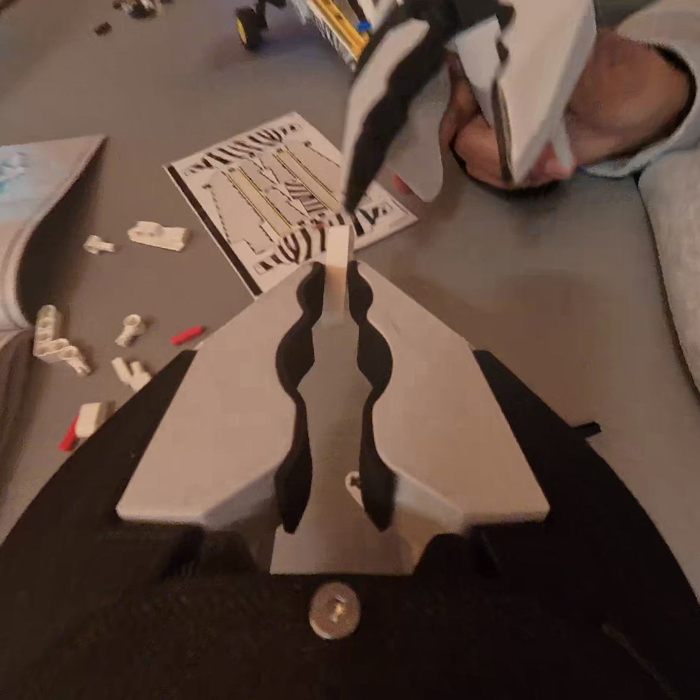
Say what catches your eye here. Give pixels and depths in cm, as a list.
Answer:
- grey table (525, 300): 21.8 cm
- white beam (337, 278): 14.6 cm

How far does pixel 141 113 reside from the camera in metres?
0.319

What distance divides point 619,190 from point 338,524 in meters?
0.244

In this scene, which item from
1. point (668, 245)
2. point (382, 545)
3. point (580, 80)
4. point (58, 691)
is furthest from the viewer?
point (668, 245)

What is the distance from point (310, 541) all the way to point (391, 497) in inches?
4.22

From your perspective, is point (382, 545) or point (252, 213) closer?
point (382, 545)

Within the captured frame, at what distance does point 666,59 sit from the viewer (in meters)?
0.212

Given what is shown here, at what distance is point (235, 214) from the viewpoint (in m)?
0.254

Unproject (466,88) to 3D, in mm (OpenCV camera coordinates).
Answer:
(59, -134, 212)

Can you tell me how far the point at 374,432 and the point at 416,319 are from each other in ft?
0.123

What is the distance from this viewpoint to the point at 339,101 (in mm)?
314

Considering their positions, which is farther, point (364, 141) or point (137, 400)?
point (364, 141)

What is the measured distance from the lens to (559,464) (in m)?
0.074

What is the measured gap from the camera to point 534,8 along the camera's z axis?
128mm

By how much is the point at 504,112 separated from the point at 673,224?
15.7 cm

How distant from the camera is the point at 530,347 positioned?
0.205 meters

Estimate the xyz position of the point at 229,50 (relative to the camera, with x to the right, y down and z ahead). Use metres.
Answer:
(-0.108, -0.268, 0.363)

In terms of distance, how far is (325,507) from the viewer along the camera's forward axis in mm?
174
